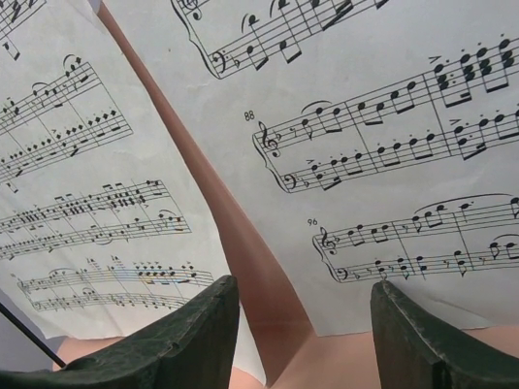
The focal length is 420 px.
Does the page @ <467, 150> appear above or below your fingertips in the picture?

Above.

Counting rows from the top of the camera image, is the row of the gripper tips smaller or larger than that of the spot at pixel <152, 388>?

Smaller.

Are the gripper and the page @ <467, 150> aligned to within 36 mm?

No.

